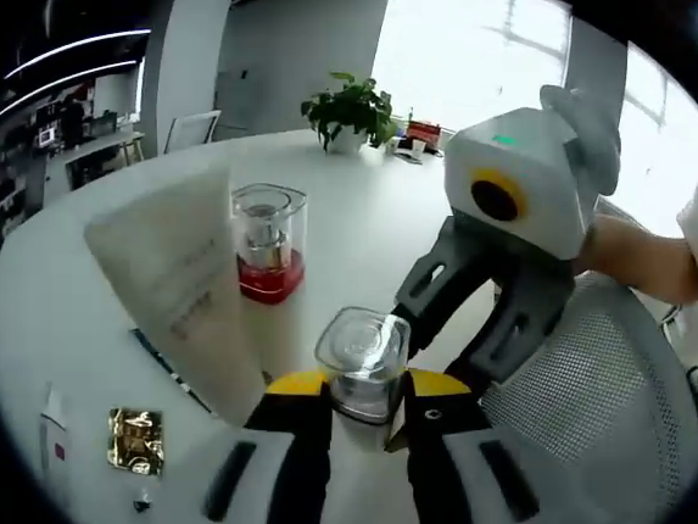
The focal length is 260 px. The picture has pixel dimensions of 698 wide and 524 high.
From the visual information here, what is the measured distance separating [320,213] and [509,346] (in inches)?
16.89

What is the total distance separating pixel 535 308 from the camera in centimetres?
9.9

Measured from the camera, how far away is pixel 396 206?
1.888 feet

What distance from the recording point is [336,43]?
1.912 metres

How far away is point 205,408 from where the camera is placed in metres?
0.168

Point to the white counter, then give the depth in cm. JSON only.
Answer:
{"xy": [364, 224], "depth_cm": 47.1}

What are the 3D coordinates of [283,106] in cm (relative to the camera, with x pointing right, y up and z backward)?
(-78.4, 175.2, -248.3)

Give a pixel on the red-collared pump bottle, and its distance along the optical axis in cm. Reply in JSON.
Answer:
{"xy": [268, 249], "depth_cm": 11.9}

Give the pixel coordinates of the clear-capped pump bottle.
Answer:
[362, 358]

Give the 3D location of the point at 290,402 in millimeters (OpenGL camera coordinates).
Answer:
(-23, -54, -86)

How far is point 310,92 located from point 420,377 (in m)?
2.906

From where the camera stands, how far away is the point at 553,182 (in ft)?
0.216

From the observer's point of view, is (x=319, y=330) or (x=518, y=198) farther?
(x=319, y=330)

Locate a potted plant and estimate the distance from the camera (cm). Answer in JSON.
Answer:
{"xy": [350, 112], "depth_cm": 82.4}

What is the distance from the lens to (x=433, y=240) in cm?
46.0

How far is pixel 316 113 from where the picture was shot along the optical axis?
86.6cm

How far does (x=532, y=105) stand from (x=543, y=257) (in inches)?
96.74

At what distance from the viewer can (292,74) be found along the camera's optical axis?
2249 millimetres

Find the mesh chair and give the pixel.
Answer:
(585, 389)

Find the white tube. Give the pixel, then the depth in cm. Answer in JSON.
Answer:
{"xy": [188, 290], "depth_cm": 7.9}

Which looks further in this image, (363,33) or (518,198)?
(363,33)

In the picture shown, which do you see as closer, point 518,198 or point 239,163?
point 518,198

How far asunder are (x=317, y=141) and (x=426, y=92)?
1489mm
